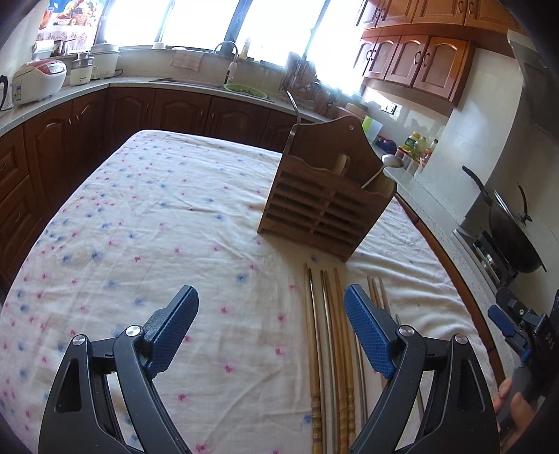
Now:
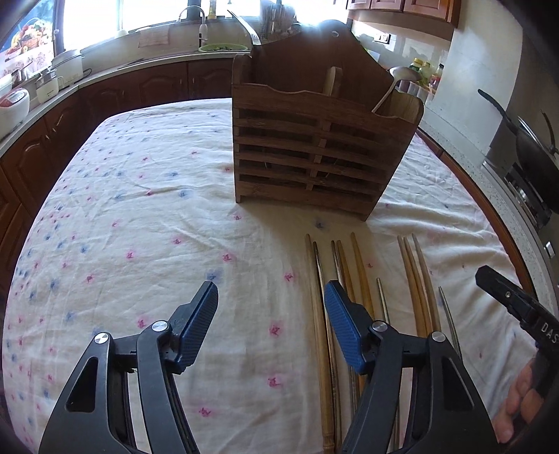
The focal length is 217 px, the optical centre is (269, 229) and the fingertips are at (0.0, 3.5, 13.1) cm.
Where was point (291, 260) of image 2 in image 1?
[294, 277]
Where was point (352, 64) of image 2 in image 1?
[358, 152]
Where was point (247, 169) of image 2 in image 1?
[273, 211]
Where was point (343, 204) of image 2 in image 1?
[332, 247]
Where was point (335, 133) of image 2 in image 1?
[336, 199]
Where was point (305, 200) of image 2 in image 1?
[306, 240]
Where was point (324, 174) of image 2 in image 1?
[323, 224]
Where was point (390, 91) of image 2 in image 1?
[378, 174]
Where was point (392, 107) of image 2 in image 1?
[377, 185]
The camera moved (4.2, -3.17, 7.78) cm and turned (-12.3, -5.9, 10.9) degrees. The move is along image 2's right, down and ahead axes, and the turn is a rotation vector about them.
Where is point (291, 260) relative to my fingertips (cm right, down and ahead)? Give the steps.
Same point in image 1: (294, 277)
Lens distortion: small
Corrected for the turn = (294, 277) rotated by (12.3, 5.9, -10.9) degrees = (320, 223)
Parallax in y = 223 - 260 = -37 px
Pixels from centre = 223 - 229 = -6 px
Depth = (focal length × move down - pixels from centre × move ahead) / parallax = (217 × (-3.17) - (-6) × 7.78) / (-37) = (-687.89 - (-46.68)) / (-37) = -641.21 / (-37) = 17.3 cm
Right of the camera = (x - centre x) × depth / focal length = (291 - 269) × 17.3 / 217 = 1.8 cm
Down from the camera = (y - centre y) × depth / focal length = (260 - 229) × 17.3 / 217 = 2.5 cm
From the fingertips = (right, down, depth) - fingertips = (1.8, 2.5, 17.3) - (0.0, 3.5, 13.1) = (1.8, -1.0, 4.2) cm
Between the fingers? no
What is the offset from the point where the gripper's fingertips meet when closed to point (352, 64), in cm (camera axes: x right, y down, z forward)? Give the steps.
Same point in image 1: (358, 152)
Lens distortion: too large to triangulate
Estimated depth ≈ 14.3 cm
Right of the camera ≈ 7.6 cm
Down from the camera ≈ -15.0 cm
From the fingertips = (right, down, depth) - fingertips = (7.6, -15.0, 14.3) - (0.0, 3.5, 13.1) = (7.6, -18.5, 1.2) cm
Between the fingers? no
